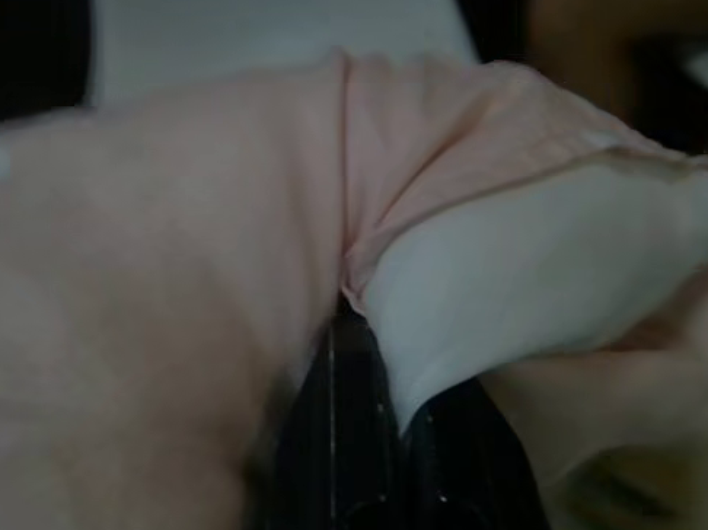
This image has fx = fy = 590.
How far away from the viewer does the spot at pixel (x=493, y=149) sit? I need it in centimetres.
Approximately 11.2 centimetres
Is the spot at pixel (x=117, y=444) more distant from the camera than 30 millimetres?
Yes
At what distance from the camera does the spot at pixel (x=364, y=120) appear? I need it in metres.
Approximately 0.120 metres
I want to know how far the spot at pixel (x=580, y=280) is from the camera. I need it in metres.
Approximately 0.096 metres
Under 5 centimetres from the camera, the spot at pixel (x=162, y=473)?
No
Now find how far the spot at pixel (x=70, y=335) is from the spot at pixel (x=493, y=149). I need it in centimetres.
Approximately 7.9 centimetres
